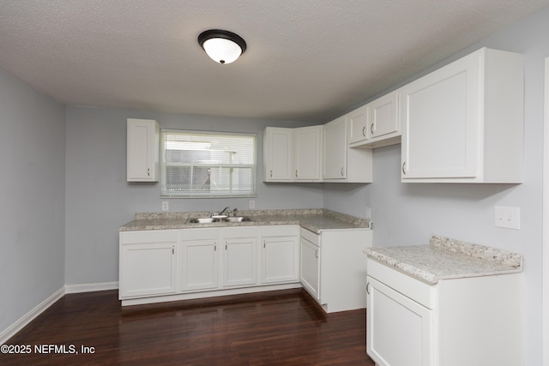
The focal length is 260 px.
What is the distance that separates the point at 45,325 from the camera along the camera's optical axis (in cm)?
244

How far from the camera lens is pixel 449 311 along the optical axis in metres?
1.38

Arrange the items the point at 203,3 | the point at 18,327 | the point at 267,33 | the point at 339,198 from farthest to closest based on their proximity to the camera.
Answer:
the point at 339,198 > the point at 18,327 > the point at 267,33 > the point at 203,3

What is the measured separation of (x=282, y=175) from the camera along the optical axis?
3592mm

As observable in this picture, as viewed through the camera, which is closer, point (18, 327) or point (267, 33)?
point (267, 33)

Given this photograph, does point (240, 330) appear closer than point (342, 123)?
Yes

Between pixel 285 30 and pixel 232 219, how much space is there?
253 centimetres

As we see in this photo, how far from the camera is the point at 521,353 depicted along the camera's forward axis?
1469mm

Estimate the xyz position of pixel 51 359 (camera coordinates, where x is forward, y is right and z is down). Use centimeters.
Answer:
(196, -171, 135)

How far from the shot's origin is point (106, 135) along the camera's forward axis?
10.7 feet

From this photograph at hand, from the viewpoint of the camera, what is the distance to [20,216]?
2.36 meters

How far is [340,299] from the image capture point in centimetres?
268

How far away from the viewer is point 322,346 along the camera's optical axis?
213 centimetres

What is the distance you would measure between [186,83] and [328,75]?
4.29 feet

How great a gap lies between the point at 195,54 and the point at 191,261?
217cm

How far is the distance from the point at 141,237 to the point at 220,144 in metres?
1.59

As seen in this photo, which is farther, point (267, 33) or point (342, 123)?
point (342, 123)

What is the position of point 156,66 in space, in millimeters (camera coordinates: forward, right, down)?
(2055, -949, -938)

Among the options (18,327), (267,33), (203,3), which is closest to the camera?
(203,3)

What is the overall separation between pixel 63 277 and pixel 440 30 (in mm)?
4459

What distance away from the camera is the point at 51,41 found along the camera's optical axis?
170 centimetres

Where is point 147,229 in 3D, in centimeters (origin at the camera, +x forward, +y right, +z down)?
(280, -140, 51)

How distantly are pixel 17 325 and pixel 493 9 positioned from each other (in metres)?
4.26
